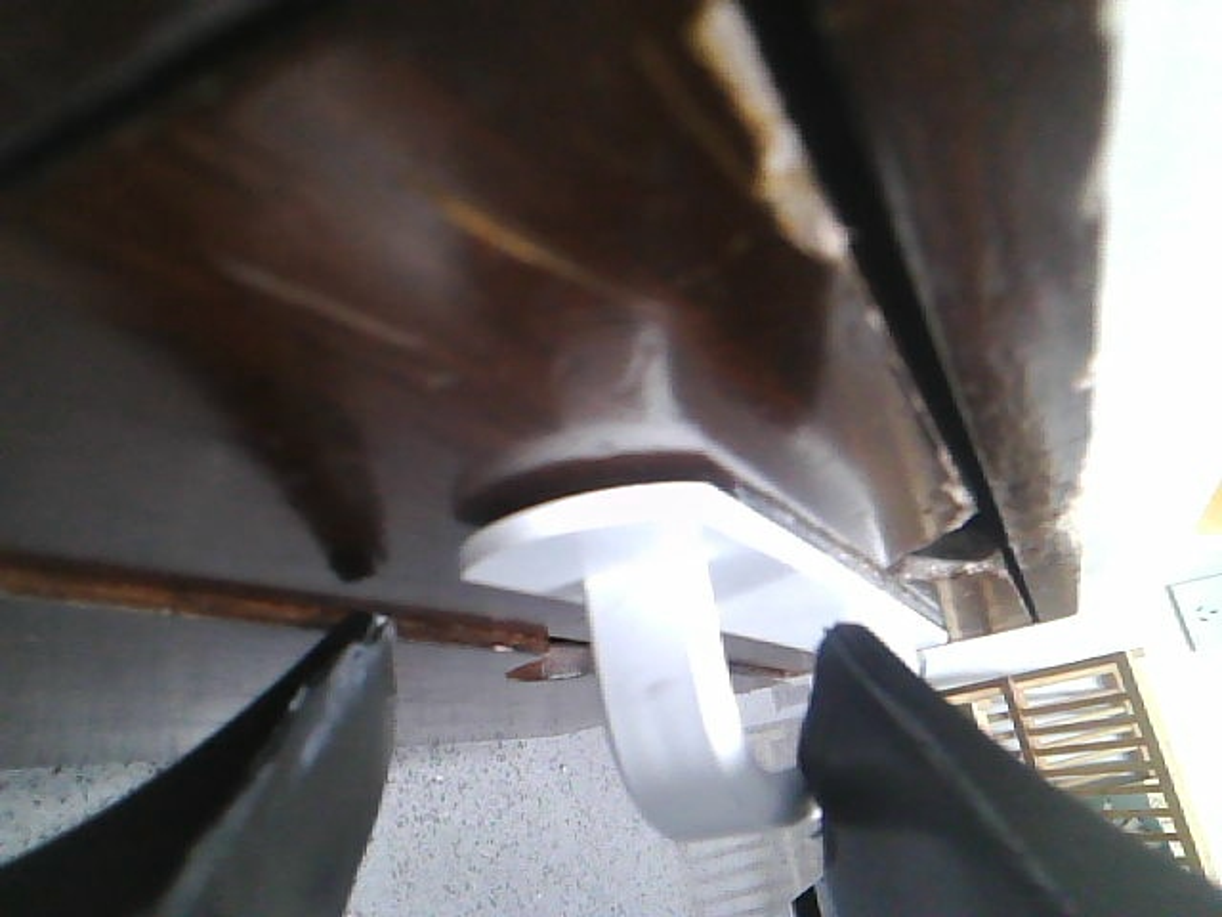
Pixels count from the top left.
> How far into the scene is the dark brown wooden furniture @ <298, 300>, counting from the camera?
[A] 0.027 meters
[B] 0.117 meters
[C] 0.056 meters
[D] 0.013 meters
C
